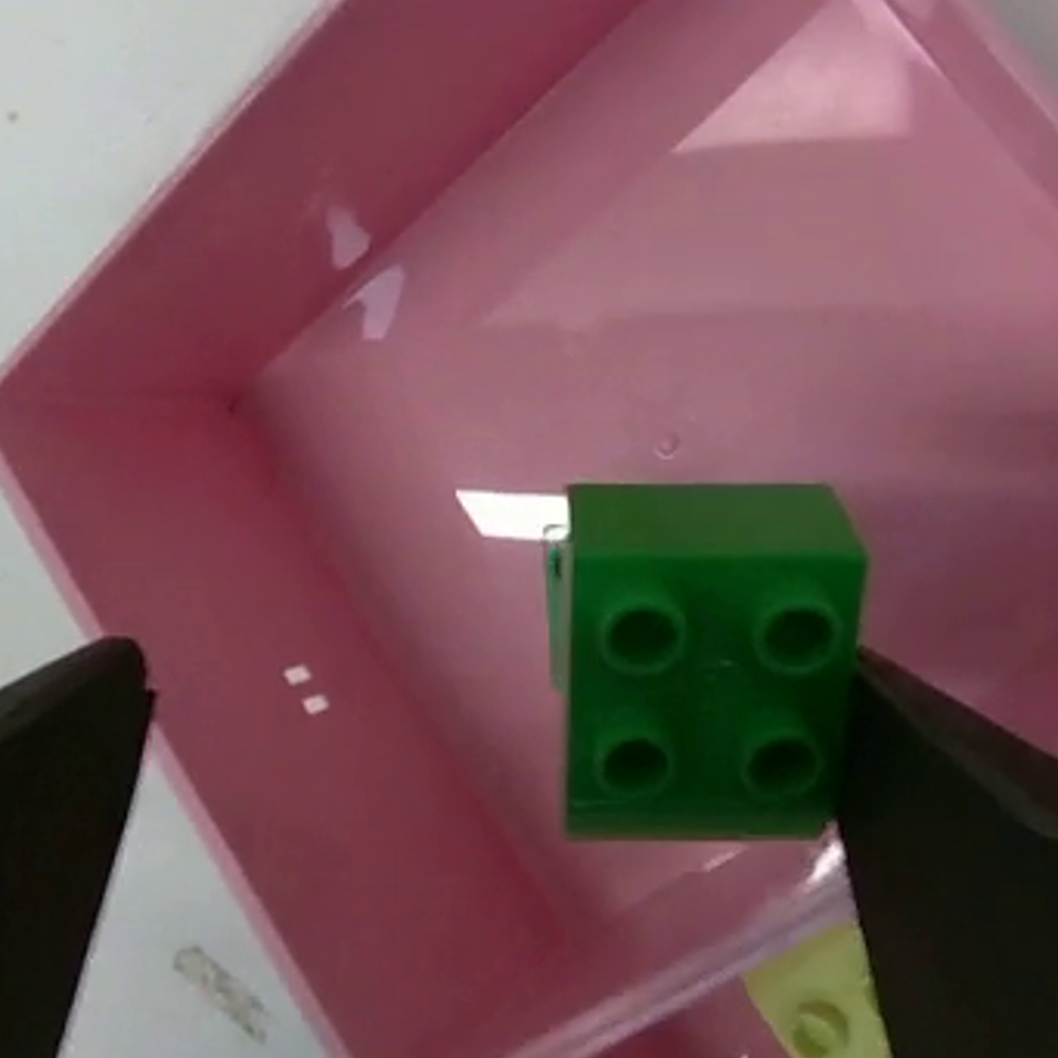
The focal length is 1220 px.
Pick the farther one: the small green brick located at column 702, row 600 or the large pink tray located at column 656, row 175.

The large pink tray.

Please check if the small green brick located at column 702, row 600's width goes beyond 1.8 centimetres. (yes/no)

Yes.

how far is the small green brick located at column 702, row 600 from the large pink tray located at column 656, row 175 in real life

129 millimetres.

